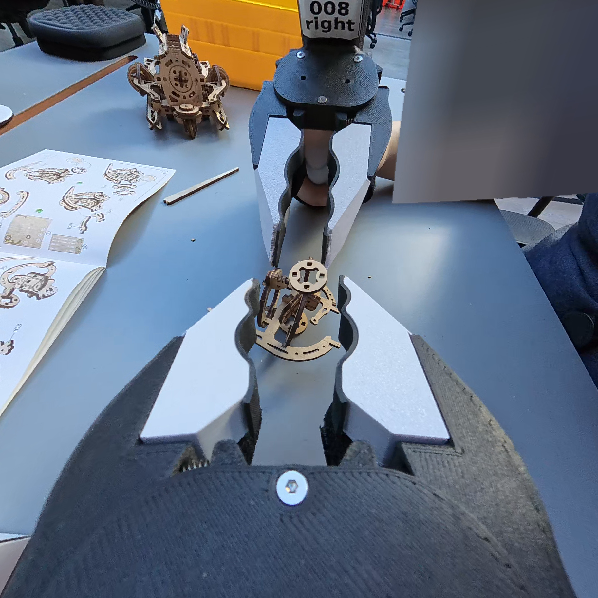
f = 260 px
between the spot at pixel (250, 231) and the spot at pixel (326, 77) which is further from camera spot at pixel (250, 231)
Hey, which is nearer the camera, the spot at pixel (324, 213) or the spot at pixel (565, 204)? spot at pixel (324, 213)
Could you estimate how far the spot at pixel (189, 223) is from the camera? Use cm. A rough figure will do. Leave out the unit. 25
